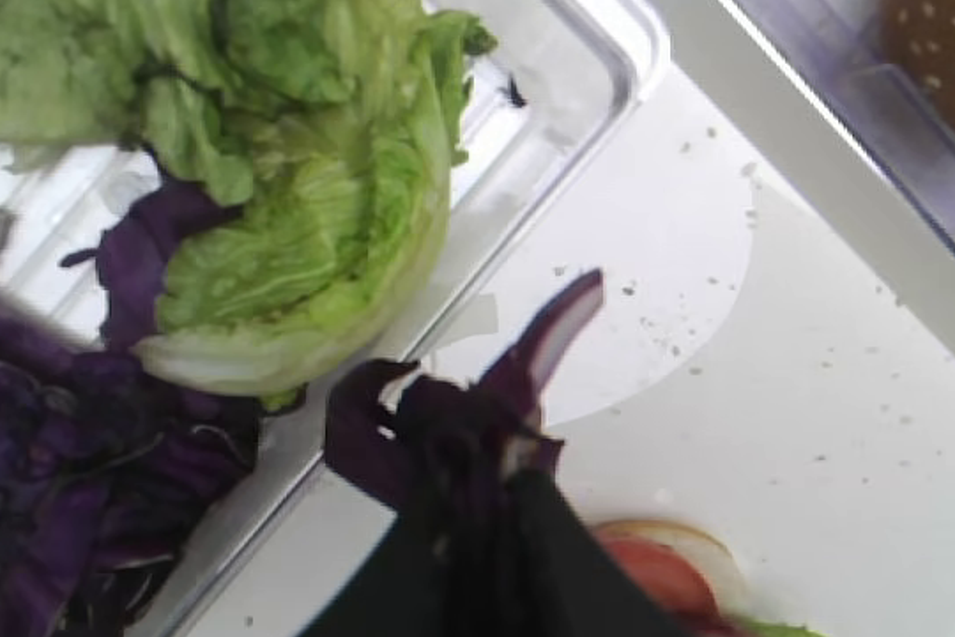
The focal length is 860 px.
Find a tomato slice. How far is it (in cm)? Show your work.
Position in the image: (665, 577)
Endpoints: (619, 537), (712, 616)
Apparent size = √((712 − 619)² + (616 − 537)²) = 122 px
Real size ≈ 3.1 cm
Distance from the camera = focal length × real size ÷ apparent size = 860 × 3.1 ÷ 122 = 21.9 cm
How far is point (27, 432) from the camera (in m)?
0.182
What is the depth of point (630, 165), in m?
0.224
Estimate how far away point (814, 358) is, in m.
0.243
